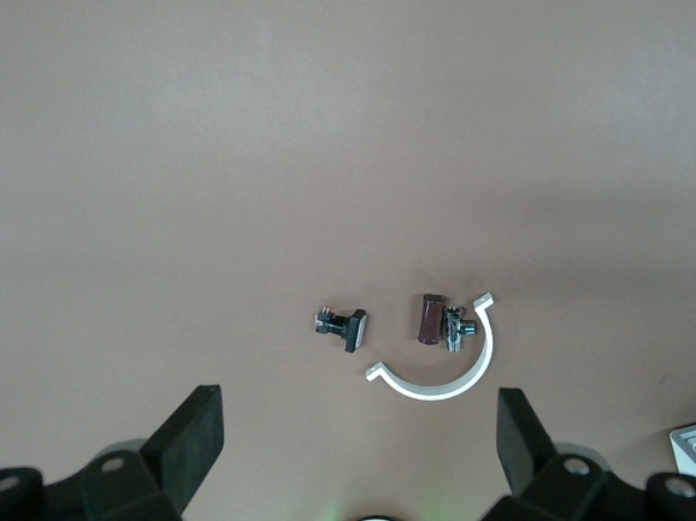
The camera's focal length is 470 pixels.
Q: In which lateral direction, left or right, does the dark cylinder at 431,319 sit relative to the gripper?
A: Right.
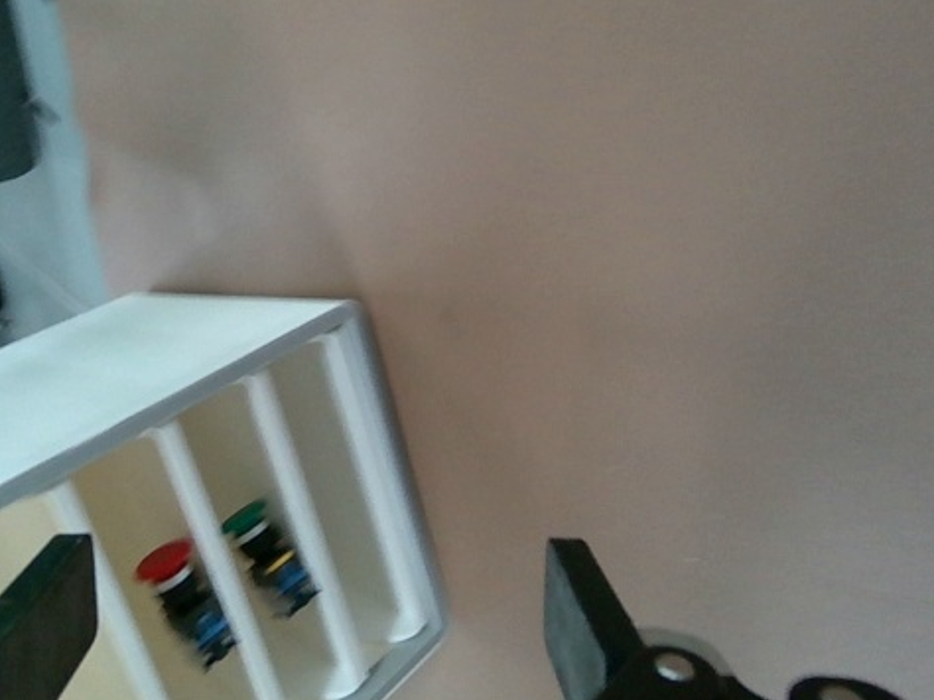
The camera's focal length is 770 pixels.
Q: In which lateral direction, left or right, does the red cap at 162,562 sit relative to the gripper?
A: Left.
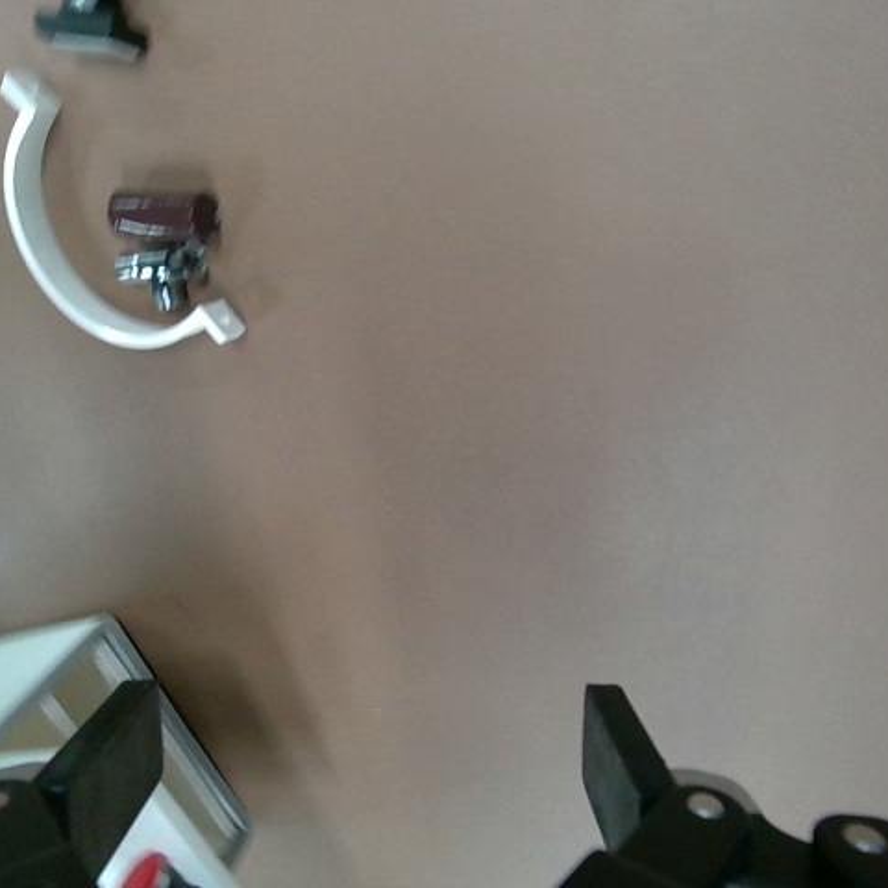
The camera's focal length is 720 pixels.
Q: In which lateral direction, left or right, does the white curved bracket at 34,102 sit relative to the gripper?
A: Left.
